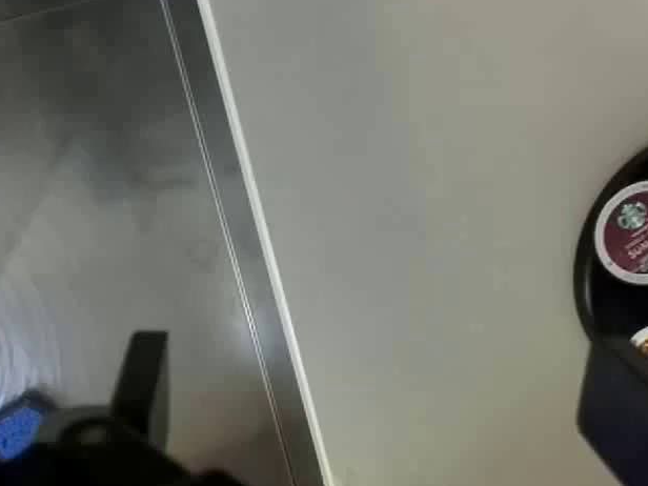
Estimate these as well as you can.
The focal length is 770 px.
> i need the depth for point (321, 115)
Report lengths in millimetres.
Roughly 399 millimeters
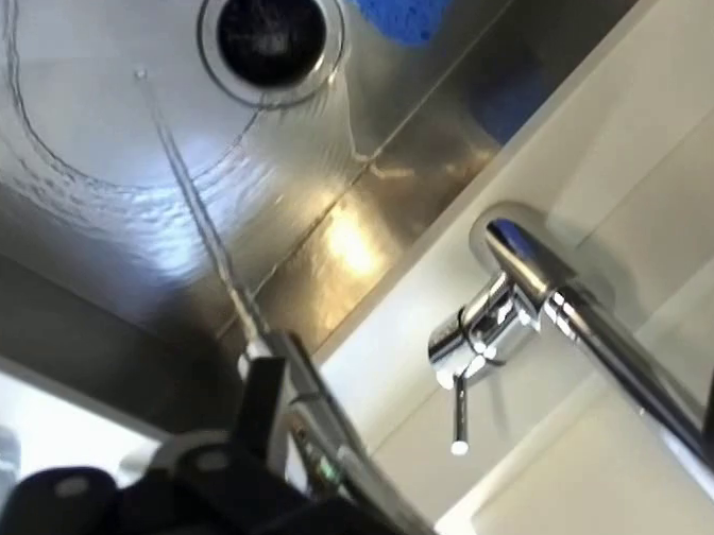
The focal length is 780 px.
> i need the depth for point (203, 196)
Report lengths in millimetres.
Roughly 673 millimeters
